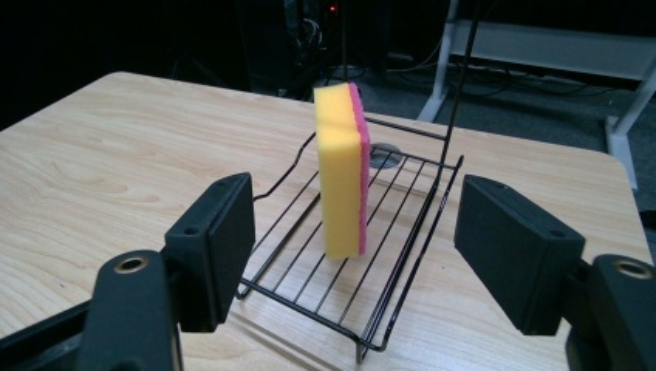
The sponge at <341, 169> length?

4.8 in.

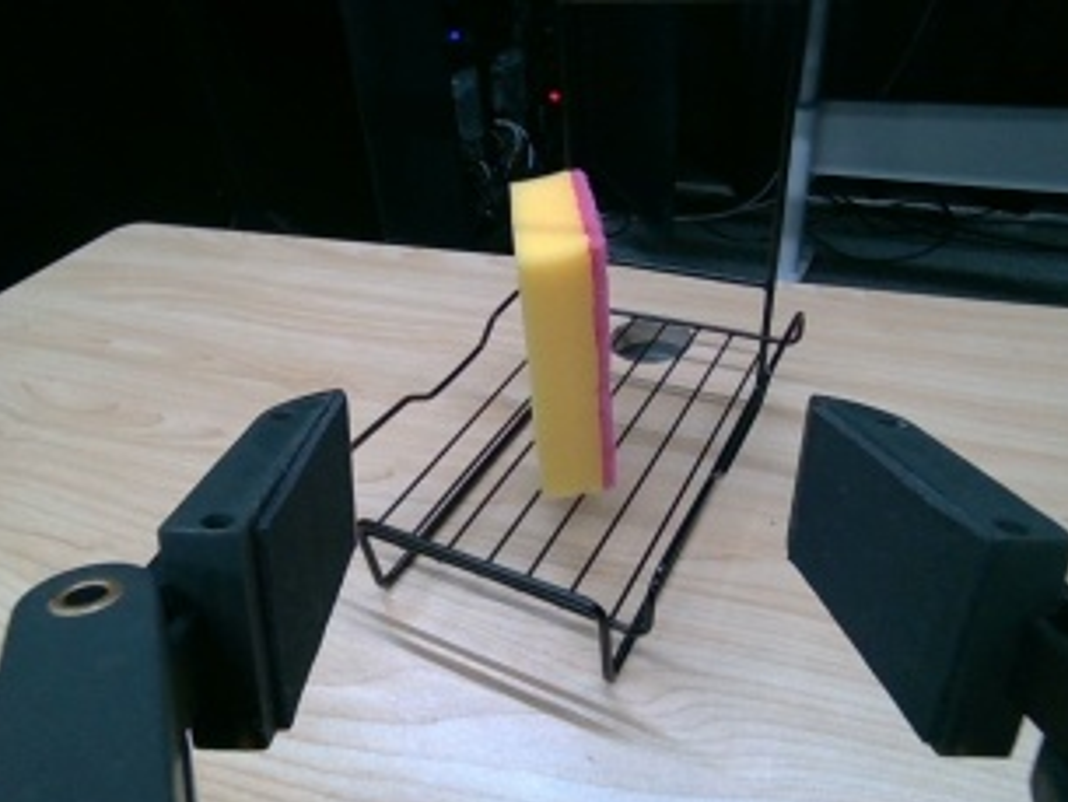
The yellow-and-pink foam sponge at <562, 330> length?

4.8 in.

